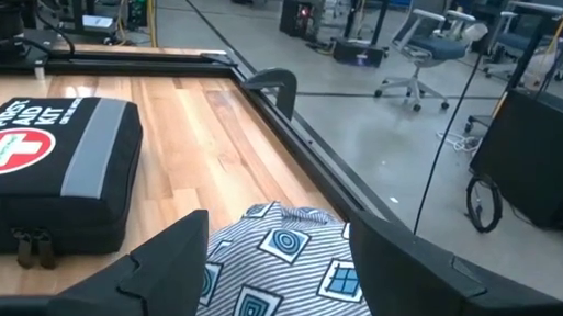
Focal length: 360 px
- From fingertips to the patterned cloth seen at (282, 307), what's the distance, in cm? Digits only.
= 3.4
